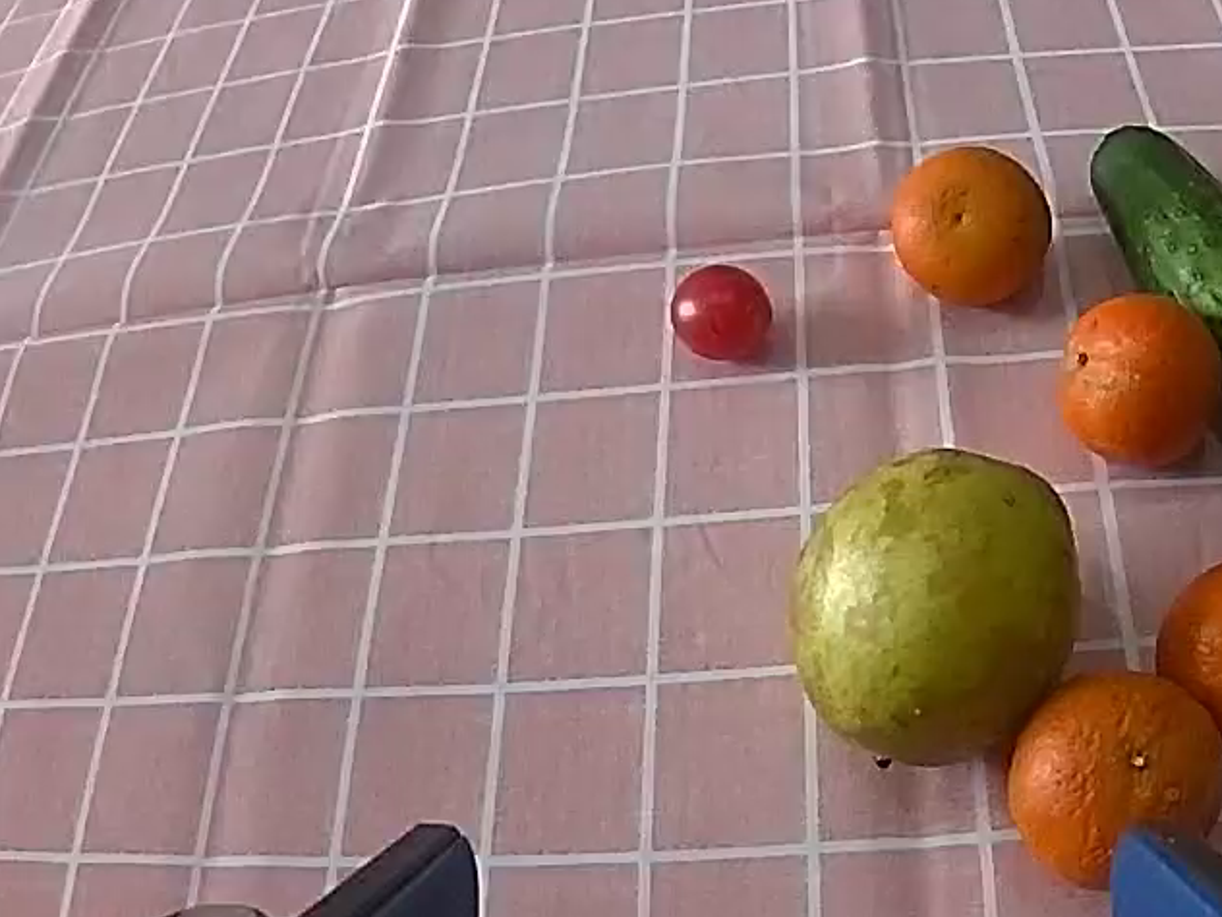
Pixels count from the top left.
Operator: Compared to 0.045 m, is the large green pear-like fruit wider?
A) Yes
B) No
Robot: A
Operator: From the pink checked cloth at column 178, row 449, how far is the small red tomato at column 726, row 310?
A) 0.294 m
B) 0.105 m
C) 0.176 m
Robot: C
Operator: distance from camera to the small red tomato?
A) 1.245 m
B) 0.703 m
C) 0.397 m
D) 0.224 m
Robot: C
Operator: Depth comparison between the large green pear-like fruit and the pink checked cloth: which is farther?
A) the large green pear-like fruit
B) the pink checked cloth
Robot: B
